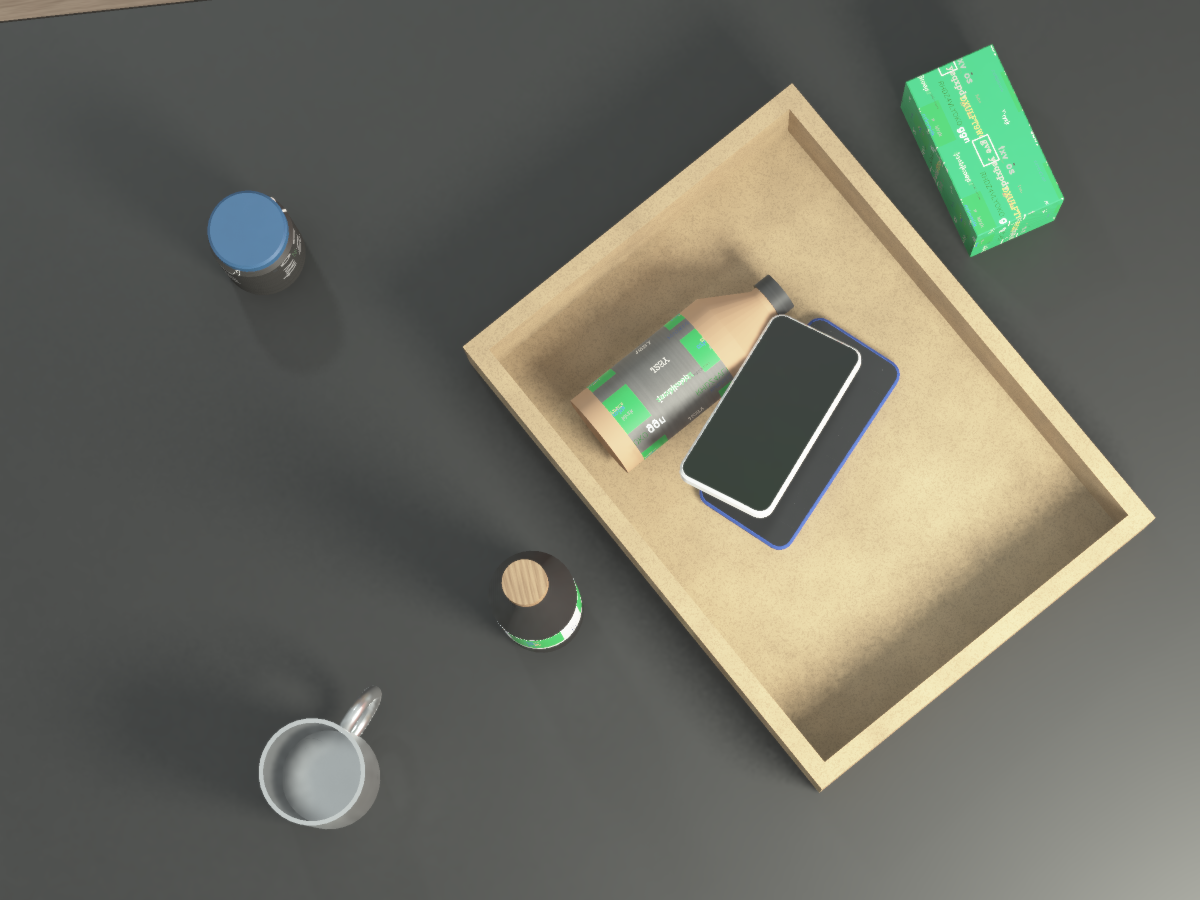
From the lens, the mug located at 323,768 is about 2.61 m away.
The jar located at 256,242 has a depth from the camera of 2.56 m.
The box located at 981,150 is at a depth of 2.57 m.
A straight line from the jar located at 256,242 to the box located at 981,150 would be 0.51 m long.
